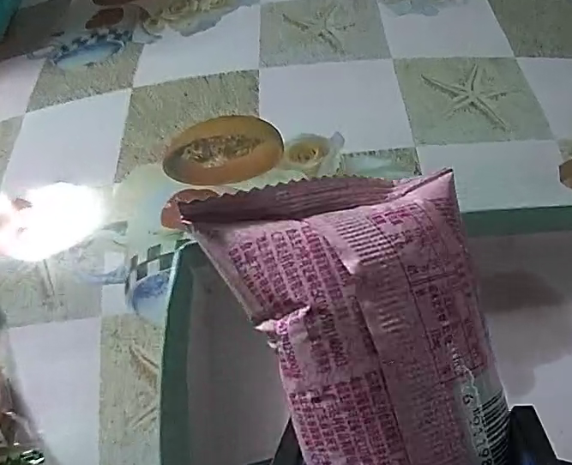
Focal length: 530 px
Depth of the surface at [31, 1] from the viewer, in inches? Somewhere near 13.1 in.
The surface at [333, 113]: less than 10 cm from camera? no
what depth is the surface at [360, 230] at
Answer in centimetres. Its depth is about 9.4 cm.
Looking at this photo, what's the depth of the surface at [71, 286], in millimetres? It's 202 mm away.
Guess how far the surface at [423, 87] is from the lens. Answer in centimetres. Somewhere near 23.8 cm.
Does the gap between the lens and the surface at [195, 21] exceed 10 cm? yes
